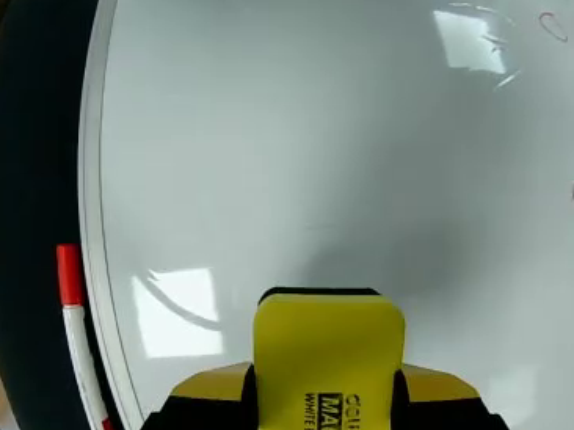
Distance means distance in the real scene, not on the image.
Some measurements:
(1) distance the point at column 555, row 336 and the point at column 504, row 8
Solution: 272 mm.
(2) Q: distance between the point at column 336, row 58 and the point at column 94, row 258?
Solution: 189 mm.
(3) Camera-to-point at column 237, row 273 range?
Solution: 175 mm.
